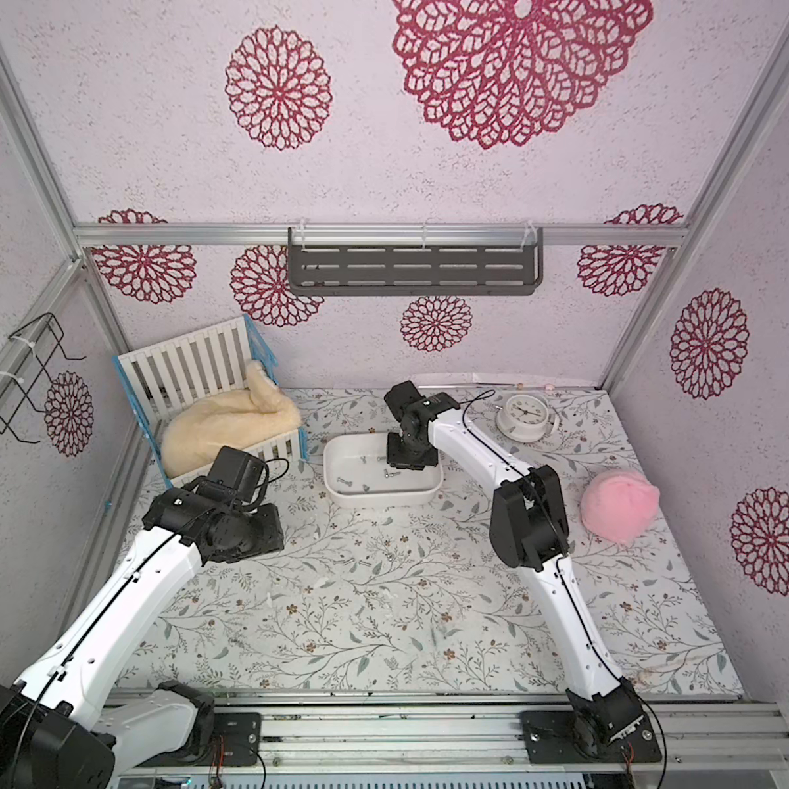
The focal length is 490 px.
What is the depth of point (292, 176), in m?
0.891
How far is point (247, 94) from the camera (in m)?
0.791
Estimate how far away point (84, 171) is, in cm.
87.2
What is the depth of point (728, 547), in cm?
88.5
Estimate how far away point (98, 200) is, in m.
0.910
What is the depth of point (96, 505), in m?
1.080
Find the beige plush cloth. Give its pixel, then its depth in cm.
(199, 429), 103.6 cm
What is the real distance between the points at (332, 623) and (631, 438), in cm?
82.1
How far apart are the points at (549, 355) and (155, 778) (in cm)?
117.4
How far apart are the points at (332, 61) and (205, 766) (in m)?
1.086
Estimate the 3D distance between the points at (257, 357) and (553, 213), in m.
0.680
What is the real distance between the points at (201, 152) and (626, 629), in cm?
112.0
